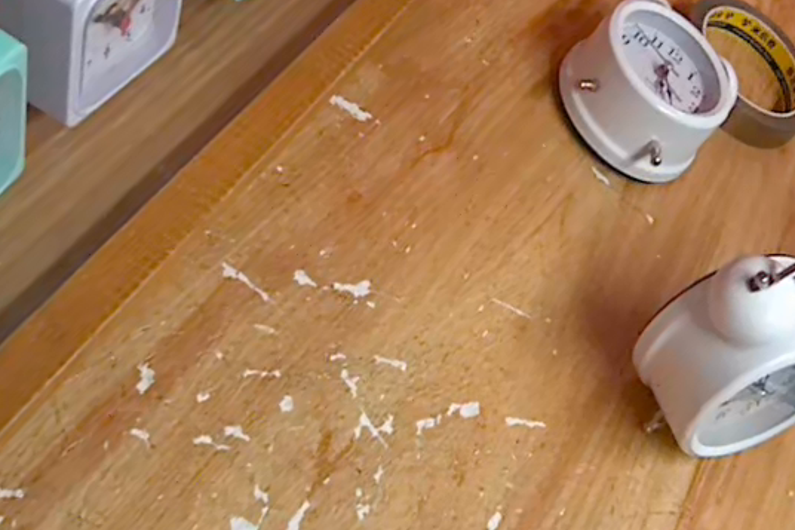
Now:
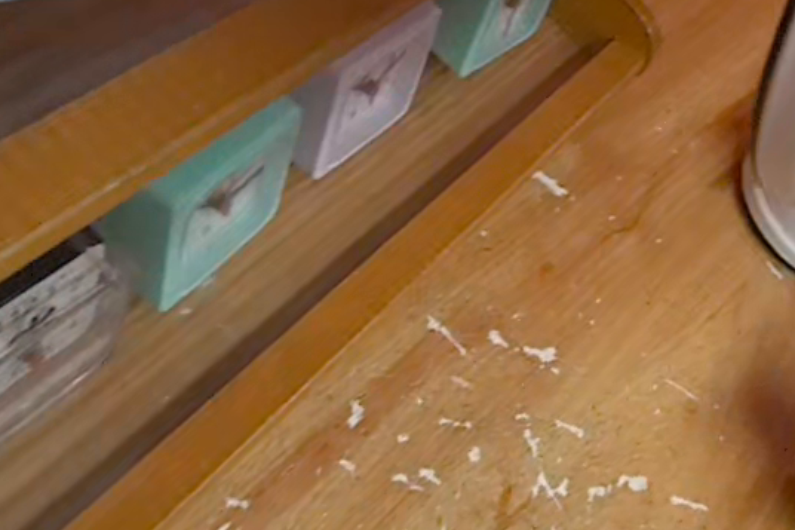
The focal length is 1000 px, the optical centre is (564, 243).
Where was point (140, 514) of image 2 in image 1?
out of view
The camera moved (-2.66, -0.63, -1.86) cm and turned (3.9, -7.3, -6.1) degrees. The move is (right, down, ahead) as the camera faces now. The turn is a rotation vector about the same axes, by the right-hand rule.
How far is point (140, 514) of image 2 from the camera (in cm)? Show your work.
Match in image 1: out of view, so can't triangulate
Estimated depth ≈ 30.3 cm
